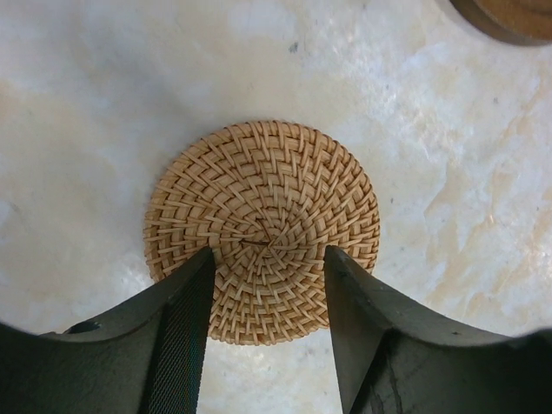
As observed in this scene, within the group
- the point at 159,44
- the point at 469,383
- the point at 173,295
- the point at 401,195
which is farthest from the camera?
the point at 401,195

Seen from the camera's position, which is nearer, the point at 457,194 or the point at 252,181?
the point at 252,181

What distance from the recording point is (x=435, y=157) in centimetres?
16.8

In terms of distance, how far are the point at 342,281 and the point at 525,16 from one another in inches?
5.23

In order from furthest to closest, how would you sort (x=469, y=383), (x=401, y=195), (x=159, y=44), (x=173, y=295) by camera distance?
(x=401, y=195), (x=159, y=44), (x=173, y=295), (x=469, y=383)

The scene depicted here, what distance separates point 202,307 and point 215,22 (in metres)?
0.103

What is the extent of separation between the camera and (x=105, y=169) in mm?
144

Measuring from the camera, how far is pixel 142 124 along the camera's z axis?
0.143 metres

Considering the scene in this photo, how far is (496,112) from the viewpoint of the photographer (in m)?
0.168

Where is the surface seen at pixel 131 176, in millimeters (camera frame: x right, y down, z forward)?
(-57, -12, 146)

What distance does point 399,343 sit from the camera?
0.066m

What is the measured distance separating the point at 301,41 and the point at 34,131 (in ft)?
0.350

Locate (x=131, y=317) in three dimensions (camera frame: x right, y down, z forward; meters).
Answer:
(-0.031, 0.023, 0.079)

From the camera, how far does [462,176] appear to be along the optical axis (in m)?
0.172

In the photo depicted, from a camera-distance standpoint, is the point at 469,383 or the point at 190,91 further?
the point at 190,91

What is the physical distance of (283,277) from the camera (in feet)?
0.517

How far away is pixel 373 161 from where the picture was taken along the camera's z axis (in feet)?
0.534

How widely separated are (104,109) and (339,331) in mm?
115

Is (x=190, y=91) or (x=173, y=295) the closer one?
(x=173, y=295)

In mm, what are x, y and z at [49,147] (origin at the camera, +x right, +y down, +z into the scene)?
(-85, -22, 139)

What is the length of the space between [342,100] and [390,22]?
36 millimetres

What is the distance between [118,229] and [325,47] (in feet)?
0.361

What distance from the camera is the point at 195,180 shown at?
0.481 ft
